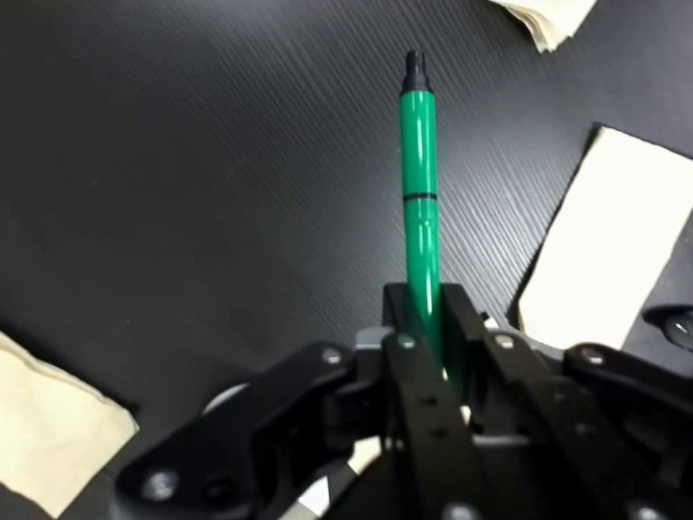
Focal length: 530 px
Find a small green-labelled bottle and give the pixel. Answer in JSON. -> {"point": null}
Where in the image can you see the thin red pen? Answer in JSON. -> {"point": null}
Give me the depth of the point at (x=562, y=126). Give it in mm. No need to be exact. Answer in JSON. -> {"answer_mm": 381}
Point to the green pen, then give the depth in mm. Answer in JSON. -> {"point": [420, 155], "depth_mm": 159}
